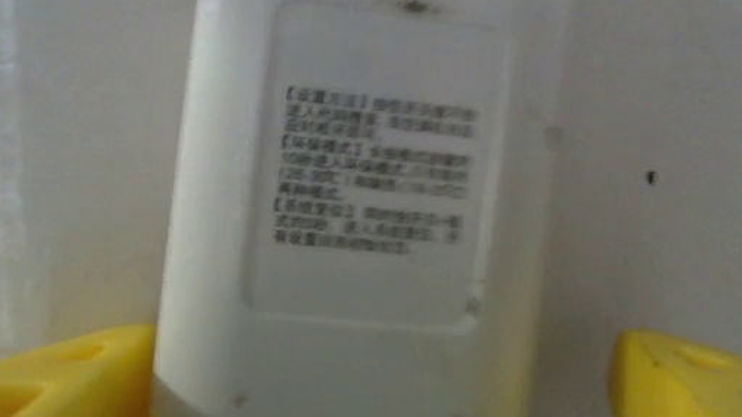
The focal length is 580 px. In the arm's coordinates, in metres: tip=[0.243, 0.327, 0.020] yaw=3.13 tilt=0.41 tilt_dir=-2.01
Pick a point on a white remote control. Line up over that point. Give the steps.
White remote control: at (371, 165)
Where the gripper would land: (388, 353)
Error right in the picture: about -0.005 m
Error up in the picture: about 0.033 m
Picture right, in the arm's axes = (cos(yaw), sin(yaw)) = (cos(3.13), sin(3.13)) = (-1.000, 0.012)
Picture up, in the arm's axes = (-sin(yaw), cos(yaw)) = (-0.012, -1.000)
Move = error right * picture right + error up * picture up = -0.005 * (-1.000, 0.012) + 0.033 * (-0.012, -1.000) = (0.005, -0.033) m
Goal = tip + move = (0.243, 0.327) + (0.005, -0.033) = (0.248, 0.294) m
Length of the move = sqrt(0.005^2 + (-0.033)^2) = 0.033 m
Lined up already (within 0.02 m)? 0.033 >= 0.02, so no
